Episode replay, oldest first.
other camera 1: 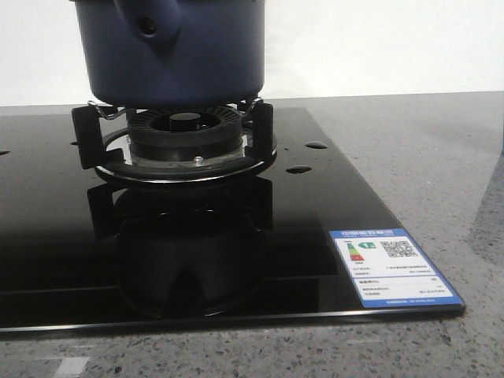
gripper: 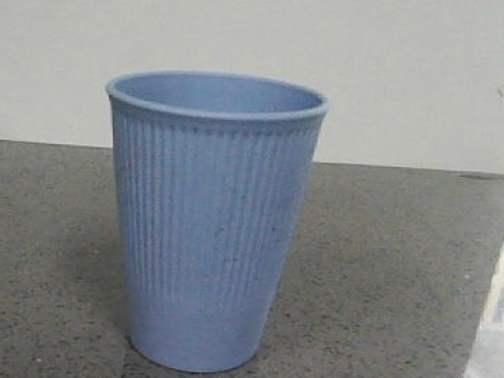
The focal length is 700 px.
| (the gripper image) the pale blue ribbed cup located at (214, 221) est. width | 66 mm |
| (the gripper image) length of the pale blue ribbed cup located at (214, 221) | 124 mm |
